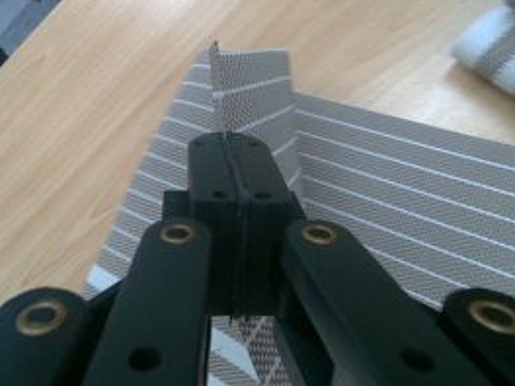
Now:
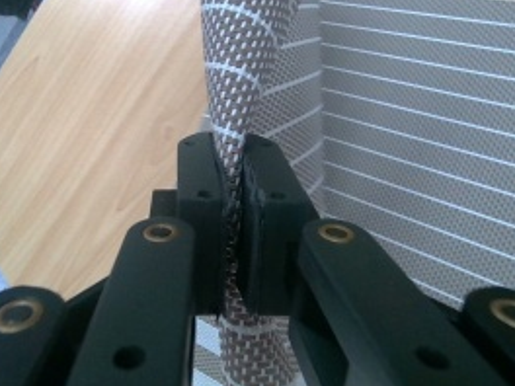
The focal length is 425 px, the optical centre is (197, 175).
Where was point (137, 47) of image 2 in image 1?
[135, 70]
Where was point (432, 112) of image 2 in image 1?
[375, 183]
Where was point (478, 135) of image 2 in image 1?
[409, 211]
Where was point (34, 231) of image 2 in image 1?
[11, 220]
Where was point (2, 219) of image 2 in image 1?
out of view
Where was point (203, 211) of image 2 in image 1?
on the gripper
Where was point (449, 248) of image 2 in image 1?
hidden
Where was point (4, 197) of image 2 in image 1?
out of view
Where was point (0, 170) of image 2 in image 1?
out of view
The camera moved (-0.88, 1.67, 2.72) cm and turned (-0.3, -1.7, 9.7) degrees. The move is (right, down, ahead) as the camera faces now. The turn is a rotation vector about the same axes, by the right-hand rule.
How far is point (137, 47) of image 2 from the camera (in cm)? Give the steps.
Match in image 1: (135, 70)
Lens distortion: small
With the camera's turn undone = (135, 70) rotated by (0.3, 1.7, -9.7) degrees = (131, 79)
Shift in y = 79 - 47 = 32 px
Pixels from centre = 79 - 175 = -96 px
Depth = (focal length * move down - pixels from centre * move ahead) / shift = (425 * 1.67 - (-96) * 2.72) / 32 = (709.75 - (-261.12)) / 32 = 970.87 / 32 = 30.3 cm
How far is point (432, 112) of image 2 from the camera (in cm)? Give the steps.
Match in image 1: (375, 183)
Lens distortion: small
With the camera's turn undone = (375, 183) rotated by (0.3, 1.7, -9.7) degrees = (389, 149)
Shift in x = 389 - 432 = -43 px
Pixels from centre = 389 - 197 = 192 px
Depth = (focal length * move right - pixels from centre * move ahead) / shift = (425 * (-0.88) - 192 * 2.72) / (-43) = (-374 - 522.24) / (-43) = -896.24 / (-43) = 20.8 cm
